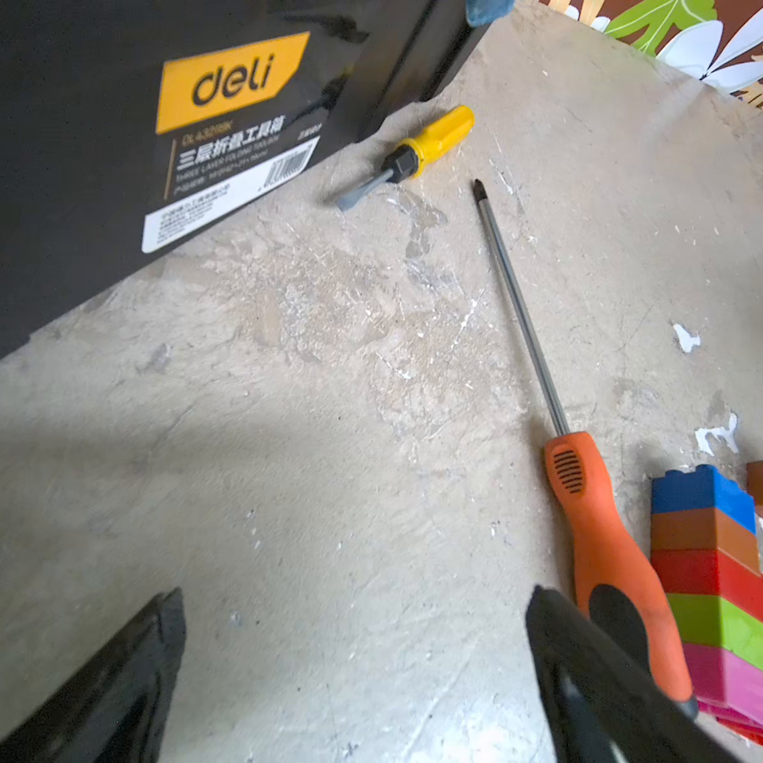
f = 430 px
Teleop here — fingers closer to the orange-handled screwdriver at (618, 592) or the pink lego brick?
The orange-handled screwdriver
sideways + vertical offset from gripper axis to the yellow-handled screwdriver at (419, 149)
Right 3.0 centimeters, up 8.5 centimeters
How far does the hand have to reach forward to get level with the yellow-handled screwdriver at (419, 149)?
About 18.4 centimeters
